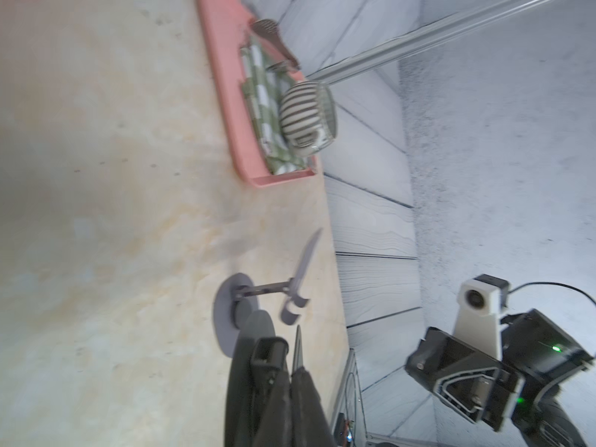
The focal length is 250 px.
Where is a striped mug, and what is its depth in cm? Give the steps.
Pixel: (307, 112)
Edge pixels: (303, 81), (311, 154)
Apparent size = sqrt((311 - 303)^2 + (154 - 81)^2) = 73 px
True size: about 10.6 cm
Depth = focal length * true size / apparent size = 250 * 10.6 / 73 = 36.3 cm
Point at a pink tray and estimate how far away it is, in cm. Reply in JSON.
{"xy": [225, 16], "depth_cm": 29.8}
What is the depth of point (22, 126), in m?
0.132
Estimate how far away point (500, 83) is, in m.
0.521
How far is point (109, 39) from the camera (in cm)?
17.7
